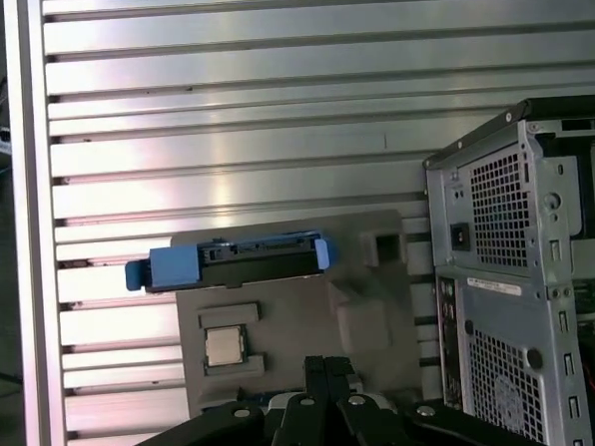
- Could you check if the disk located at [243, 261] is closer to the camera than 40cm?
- Yep.
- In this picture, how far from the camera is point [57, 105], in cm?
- Around 38.1cm.
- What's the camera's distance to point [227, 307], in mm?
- Around 356mm.
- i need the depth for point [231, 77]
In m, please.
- Around 0.385m.
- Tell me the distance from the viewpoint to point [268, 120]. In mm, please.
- Around 385mm.
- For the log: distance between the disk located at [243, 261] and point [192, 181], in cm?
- Around 18.4cm.
